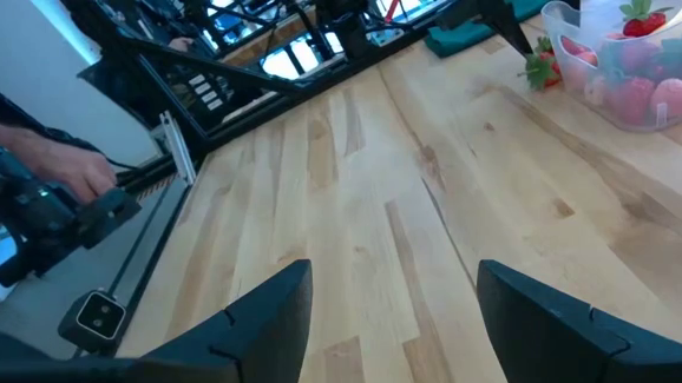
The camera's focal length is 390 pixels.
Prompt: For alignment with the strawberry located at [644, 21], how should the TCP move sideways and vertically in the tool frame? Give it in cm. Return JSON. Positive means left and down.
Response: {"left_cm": -22.6, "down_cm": -9.5}

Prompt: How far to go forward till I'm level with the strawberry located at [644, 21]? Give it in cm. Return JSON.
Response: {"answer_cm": 27.1}

